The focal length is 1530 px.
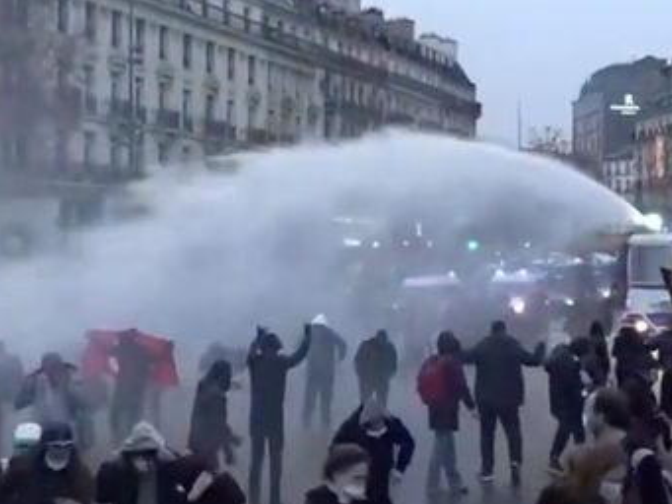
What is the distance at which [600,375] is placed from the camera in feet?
48.9

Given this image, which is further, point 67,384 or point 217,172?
point 217,172

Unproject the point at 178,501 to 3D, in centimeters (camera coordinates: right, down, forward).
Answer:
(-76, 120, 736)

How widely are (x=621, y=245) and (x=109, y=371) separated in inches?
620

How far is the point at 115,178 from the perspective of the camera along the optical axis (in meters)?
56.2

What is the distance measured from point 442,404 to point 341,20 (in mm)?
62836

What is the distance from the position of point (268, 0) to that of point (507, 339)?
5484 centimetres

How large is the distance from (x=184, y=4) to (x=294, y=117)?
10665 millimetres

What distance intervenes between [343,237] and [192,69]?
2945cm

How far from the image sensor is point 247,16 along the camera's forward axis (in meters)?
66.1

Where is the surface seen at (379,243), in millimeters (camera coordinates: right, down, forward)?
(994, -205, 35224)

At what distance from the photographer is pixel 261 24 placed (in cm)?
6707

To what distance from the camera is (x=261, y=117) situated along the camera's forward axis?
67551 millimetres

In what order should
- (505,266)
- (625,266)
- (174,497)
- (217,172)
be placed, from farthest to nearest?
(505,266) → (625,266) → (217,172) → (174,497)

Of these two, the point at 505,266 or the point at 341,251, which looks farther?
the point at 505,266

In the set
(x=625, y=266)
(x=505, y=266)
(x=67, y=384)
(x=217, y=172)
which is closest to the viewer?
(x=67, y=384)

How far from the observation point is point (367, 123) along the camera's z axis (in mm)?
74122

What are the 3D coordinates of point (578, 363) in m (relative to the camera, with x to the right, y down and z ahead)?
(2.38, 1.09, 15.14)

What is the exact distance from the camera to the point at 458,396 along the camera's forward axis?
46.5 ft

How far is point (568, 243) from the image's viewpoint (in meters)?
38.2

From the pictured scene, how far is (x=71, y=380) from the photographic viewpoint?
13.9 meters

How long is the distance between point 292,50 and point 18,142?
23.8m

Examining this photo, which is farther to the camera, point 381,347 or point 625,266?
point 625,266
